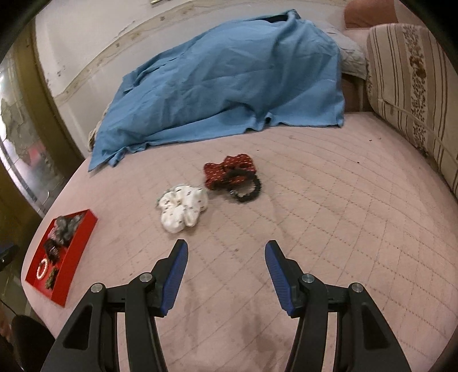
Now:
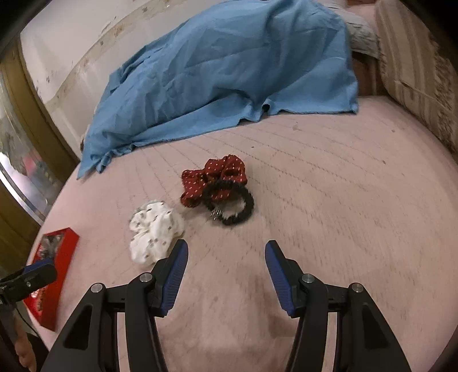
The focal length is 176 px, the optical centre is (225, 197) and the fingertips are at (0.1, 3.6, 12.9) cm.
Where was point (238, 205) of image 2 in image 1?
[249, 188]
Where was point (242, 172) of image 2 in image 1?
[252, 165]
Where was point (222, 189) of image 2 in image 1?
[239, 176]
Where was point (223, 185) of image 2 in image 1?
[240, 173]
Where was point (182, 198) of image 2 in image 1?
[206, 182]
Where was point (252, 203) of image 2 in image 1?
[260, 187]
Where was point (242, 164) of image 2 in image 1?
[252, 160]
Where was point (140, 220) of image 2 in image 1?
[170, 198]
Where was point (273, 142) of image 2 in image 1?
[273, 147]
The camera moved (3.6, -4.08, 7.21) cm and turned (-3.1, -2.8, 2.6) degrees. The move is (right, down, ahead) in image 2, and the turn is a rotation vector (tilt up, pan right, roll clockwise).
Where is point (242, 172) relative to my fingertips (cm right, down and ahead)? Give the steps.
Same point in image 1: (252, 165)
Lens distortion: small
With the camera's turn undone = (252, 165) rotated by (3.1, 2.8, -2.6) degrees = (260, 153)
Parallax in y = 153 - 172 = -19 px
Pixels from centre = 153 - 197 = -44 px
Depth = (focal length × move down - pixels from centre × move ahead) / parallax = (176 × (-4.08) - (-44) × 7.21) / (-19) = (-718.08 - (-317.24)) / (-19) = -400.84 / (-19) = 21.1 cm
Right of the camera = (x - centre x) × depth / focal length = (242 - 225) × 21.1 / 176 = 2.0 cm
Down from the camera = (y - centre y) × depth / focal length = (172 - 197) × 21.1 / 176 = -3.0 cm
Offset = (right, down, depth) - fingertips = (2.0, -3.0, 21.1) - (0.1, 3.6, 12.9) = (1.9, -6.6, 8.2) cm
Is that point where the fingertips would close? no
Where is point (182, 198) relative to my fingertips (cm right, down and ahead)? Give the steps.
Same point in image 1: (206, 182)
Lens distortion: small
With the camera's turn undone = (206, 182) rotated by (3.1, 2.8, -2.6) degrees = (214, 173)
Parallax in x = 214 - 182 = 32 px
Pixels from centre = 214 - 225 = -11 px
Depth = (focal length × move right - pixels from centre × move ahead) / parallax = (176 × 3.6 - (-11) × 7.21) / 32 = (633.6 - (-79.31)) / 32 = 712.91 / 32 = 22.3 cm
Right of the camera ≈ -5.7 cm
Down from the camera ≈ 0.1 cm
Offset = (right, down, depth) - fingertips = (-5.7, 0.1, 22.3) - (0.1, 3.6, 12.9) = (-5.8, -3.5, 9.4) cm
Is that point where the fingertips would close? no
